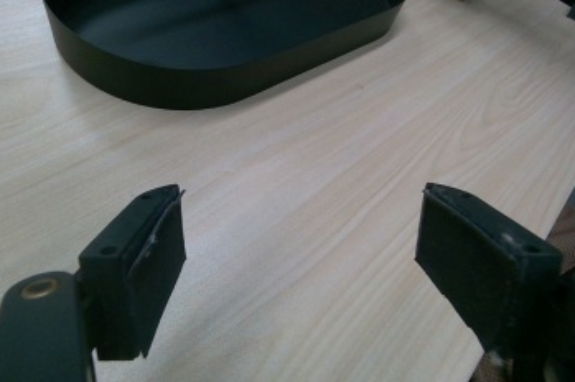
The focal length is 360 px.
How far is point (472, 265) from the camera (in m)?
0.08
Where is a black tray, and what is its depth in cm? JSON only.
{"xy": [180, 48], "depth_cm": 23.4}
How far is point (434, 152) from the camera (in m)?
0.23
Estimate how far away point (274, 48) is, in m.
0.26
